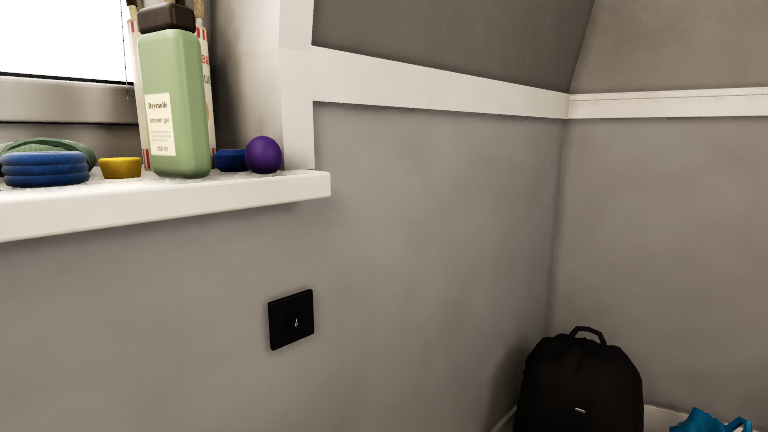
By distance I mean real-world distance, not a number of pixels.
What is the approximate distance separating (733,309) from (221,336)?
1509mm

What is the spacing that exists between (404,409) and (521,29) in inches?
38.61

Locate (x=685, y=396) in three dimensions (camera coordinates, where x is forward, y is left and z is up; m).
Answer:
(1.355, -1.032, -0.618)

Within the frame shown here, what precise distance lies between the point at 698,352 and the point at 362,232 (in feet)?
4.25

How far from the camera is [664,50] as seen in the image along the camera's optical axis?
1208 millimetres

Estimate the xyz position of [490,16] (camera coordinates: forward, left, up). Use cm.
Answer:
(90.4, -24.3, 45.5)

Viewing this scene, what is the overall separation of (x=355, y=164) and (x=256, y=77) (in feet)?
0.70

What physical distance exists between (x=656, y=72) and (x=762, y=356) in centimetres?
95.1

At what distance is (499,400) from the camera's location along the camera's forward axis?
129.8 centimetres

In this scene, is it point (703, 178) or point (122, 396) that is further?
point (703, 178)

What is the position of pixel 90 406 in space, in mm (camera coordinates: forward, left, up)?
(470, 348, -226)

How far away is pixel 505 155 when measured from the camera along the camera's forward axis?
1096 mm

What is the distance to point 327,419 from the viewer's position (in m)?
0.75

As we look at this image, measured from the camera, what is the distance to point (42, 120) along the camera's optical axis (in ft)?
1.85

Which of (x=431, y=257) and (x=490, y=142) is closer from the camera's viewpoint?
(x=431, y=257)

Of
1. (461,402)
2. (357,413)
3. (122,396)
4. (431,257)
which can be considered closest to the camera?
(122,396)

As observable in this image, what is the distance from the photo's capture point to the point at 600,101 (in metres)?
1.29

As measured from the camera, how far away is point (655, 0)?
119.5 centimetres

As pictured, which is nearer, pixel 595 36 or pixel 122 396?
pixel 122 396

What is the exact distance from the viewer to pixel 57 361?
1.446 ft

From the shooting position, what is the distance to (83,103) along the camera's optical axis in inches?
23.16

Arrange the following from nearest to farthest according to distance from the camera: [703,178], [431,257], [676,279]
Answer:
[431,257], [703,178], [676,279]

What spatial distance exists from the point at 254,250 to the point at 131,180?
0.615 feet
